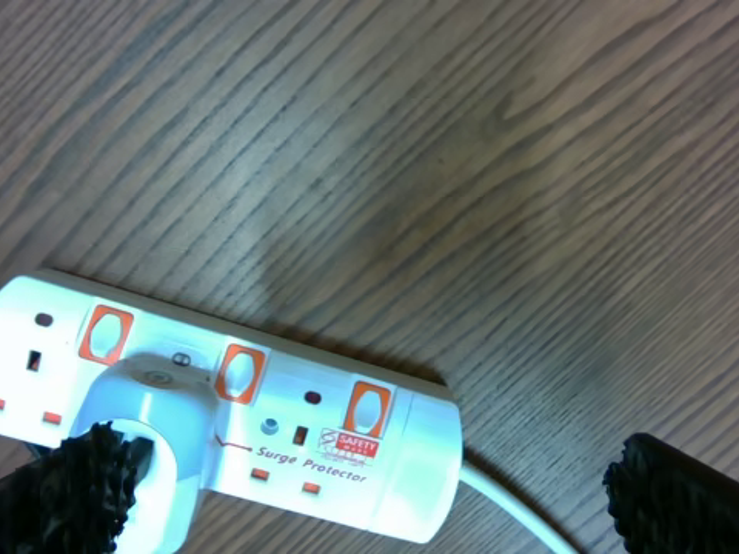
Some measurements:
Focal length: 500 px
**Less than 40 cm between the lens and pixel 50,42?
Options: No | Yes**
Yes

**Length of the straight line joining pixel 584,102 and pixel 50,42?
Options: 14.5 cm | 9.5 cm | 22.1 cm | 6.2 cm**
22.1 cm

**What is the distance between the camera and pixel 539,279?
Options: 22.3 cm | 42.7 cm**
22.3 cm

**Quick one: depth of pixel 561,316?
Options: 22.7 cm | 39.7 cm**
22.7 cm

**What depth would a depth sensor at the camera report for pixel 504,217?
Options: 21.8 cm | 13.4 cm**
21.8 cm

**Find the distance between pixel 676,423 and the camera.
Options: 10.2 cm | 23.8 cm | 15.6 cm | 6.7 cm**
23.8 cm

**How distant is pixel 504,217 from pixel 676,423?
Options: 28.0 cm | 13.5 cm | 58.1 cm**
13.5 cm

